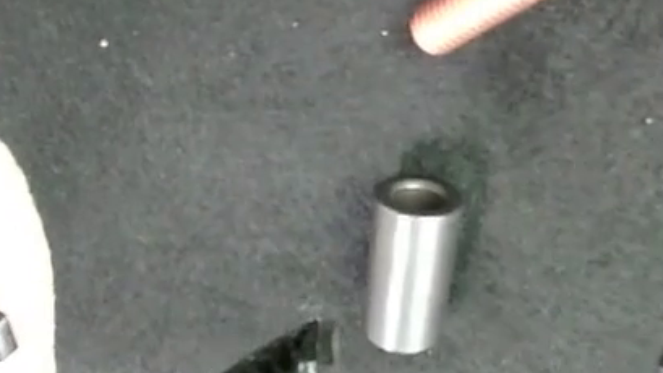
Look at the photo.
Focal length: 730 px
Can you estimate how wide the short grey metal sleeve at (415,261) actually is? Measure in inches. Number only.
0.7
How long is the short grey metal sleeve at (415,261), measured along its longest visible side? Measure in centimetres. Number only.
3.8
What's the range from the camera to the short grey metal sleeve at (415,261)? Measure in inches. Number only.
5.6
